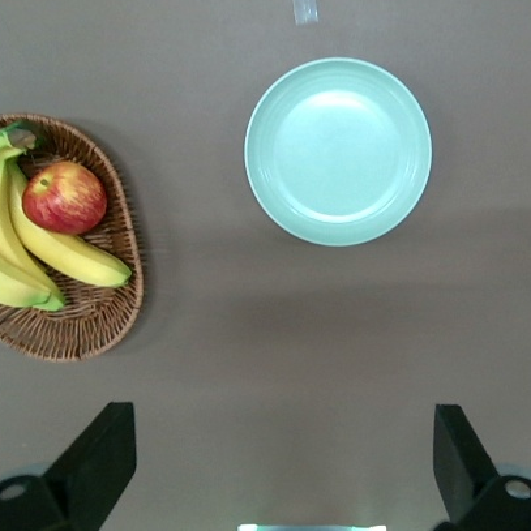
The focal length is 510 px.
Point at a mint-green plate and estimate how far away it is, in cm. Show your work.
Position in the image: (338, 136)
Endpoints: (338, 58), (338, 245)
Span in the image = 245 - 58 = 187 px
Real span ≈ 19.8 cm
Distance from the camera = focal length · real span / span in the image = 510 · 19.8 / 187 = 54.0 cm
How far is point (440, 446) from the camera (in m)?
0.144
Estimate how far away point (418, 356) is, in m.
0.606
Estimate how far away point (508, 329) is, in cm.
59.9
